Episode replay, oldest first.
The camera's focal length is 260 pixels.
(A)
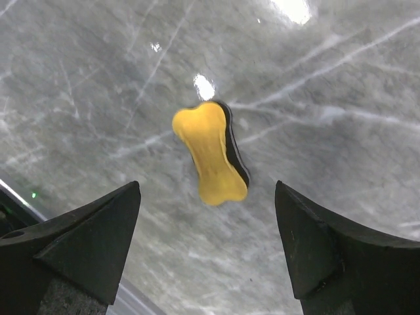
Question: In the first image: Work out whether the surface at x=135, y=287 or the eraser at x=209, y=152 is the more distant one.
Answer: The surface at x=135, y=287.

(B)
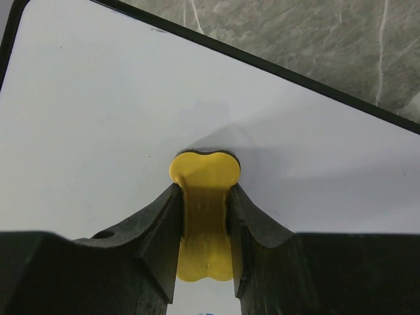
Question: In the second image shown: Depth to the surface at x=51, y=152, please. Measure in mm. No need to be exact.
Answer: 149 mm.

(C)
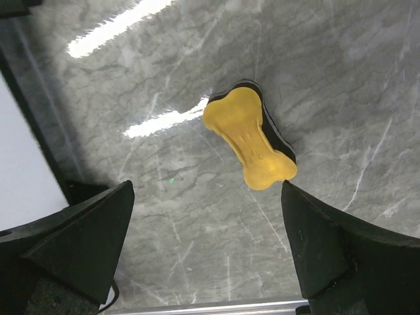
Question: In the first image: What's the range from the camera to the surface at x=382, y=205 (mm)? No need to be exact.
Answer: 183 mm.

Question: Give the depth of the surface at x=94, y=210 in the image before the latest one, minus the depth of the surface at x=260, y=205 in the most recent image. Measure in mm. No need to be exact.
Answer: -65 mm.

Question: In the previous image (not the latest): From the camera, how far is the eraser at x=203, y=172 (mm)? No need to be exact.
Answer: 130 mm.

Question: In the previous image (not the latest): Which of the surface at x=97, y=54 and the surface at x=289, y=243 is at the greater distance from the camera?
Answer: The surface at x=97, y=54.

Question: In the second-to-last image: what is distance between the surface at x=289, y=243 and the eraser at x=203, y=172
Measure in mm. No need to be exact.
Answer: 97 mm.

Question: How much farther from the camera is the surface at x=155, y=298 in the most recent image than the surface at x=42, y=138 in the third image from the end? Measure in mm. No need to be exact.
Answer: 115 mm.

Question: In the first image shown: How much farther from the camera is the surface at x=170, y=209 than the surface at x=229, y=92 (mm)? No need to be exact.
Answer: 51 mm.

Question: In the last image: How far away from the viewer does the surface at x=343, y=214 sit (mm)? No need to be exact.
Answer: 95 mm.

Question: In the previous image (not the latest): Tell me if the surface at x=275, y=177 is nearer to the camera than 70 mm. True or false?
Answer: False.

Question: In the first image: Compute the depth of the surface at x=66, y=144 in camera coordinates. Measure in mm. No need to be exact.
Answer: 229 mm.

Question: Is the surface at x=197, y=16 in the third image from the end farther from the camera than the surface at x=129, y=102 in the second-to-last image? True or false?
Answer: True.

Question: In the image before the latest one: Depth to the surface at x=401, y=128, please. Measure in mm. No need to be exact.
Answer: 152 mm.

